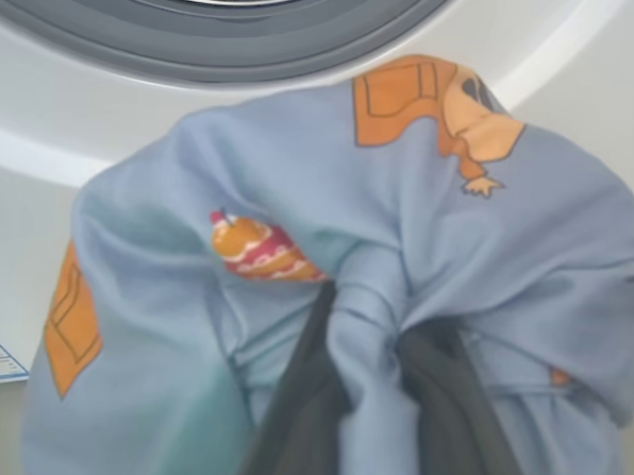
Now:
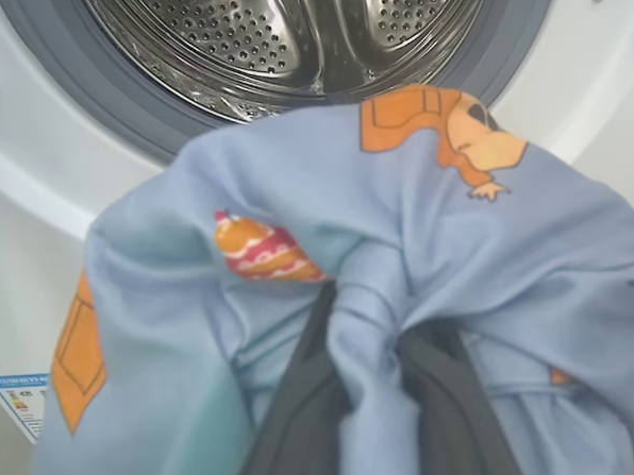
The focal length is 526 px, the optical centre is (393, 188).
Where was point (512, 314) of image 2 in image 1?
moved
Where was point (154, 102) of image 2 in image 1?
out of view
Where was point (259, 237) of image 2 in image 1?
moved
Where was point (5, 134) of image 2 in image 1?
out of view
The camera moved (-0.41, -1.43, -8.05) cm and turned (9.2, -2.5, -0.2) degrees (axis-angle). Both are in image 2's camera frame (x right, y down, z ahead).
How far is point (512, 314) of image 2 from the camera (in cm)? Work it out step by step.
Same point in image 1: it moved, so can't triangulate
Estimated depth ≈ 8.4 cm
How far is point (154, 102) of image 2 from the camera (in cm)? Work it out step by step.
Same point in image 1: out of view, so can't triangulate
Estimated depth ≈ 33.1 cm
